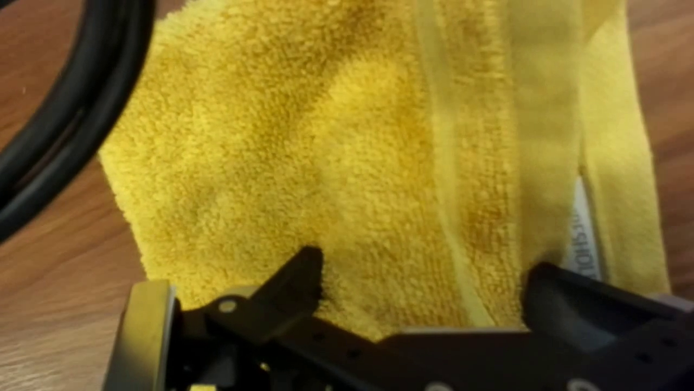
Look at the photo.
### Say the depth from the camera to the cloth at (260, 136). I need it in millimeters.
147 mm.

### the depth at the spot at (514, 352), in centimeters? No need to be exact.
9 cm.

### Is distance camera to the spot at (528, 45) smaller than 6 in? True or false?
True.

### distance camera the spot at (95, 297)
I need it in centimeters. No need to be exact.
18 cm.

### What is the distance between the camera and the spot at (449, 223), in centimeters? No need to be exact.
14 cm.

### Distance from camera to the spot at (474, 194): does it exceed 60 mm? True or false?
True.

